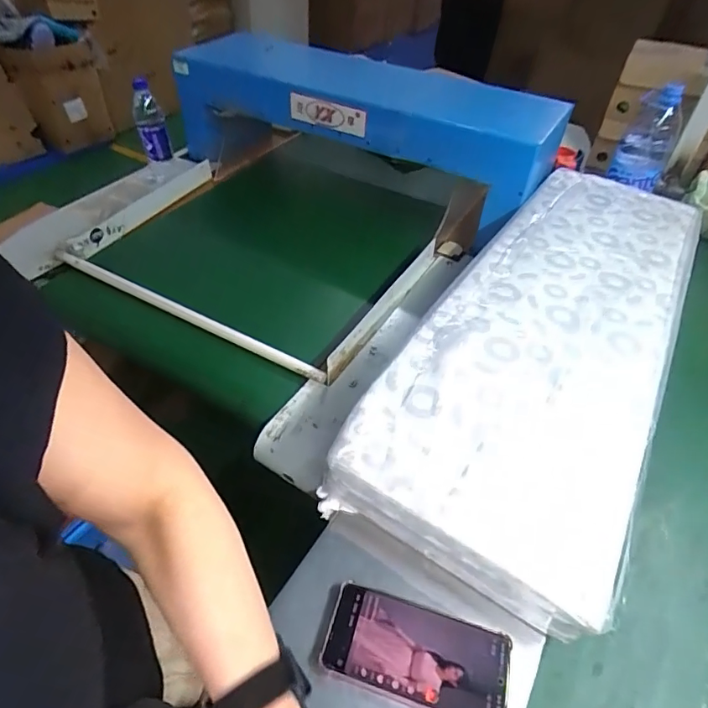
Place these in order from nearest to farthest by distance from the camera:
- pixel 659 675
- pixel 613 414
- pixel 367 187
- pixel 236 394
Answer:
pixel 659 675 < pixel 613 414 < pixel 236 394 < pixel 367 187

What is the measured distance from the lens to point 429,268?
3.286ft

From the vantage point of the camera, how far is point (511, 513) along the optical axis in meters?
0.48

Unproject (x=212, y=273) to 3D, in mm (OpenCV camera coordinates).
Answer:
(-370, -210, 1267)

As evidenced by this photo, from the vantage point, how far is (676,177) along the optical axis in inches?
42.40

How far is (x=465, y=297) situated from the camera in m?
0.72

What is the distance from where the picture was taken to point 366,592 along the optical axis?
46.8 cm

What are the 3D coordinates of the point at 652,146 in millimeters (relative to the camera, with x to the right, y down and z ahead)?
(640, -446, 1036)

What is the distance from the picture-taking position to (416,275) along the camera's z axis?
97.0 cm

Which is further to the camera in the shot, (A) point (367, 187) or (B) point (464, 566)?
(A) point (367, 187)

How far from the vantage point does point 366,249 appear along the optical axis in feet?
3.65

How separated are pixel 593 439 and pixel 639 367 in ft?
0.54

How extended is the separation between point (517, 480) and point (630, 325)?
33.8cm

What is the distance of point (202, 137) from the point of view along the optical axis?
1.20 m

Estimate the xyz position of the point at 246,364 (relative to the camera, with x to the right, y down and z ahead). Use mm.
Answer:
(-179, 17, 805)

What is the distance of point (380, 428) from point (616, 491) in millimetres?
252

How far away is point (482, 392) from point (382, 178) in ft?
2.53

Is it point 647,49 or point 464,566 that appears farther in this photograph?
point 647,49

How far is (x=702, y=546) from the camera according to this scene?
579 millimetres

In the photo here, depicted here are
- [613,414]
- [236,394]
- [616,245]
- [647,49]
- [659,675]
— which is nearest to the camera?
[659,675]

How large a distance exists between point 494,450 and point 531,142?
2.021 ft

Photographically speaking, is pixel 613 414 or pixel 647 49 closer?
pixel 613 414

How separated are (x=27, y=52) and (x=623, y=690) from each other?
295.1cm
